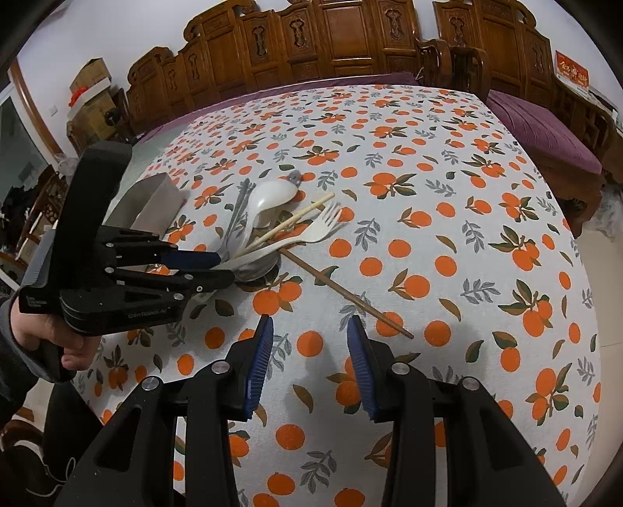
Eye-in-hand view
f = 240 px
Which one's nearer, the spot at (402, 351) or the spot at (287, 197)? Answer in JSON. -> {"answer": "spot at (402, 351)"}
In terms of distance to the camera, which is greater: the spot at (270, 194) or the spot at (134, 129)? Answer in JSON. -> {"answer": "spot at (134, 129)"}
From where this photo was taken, how far away is the spot at (317, 329), in cm? Answer in JSON. -> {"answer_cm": 18.2}
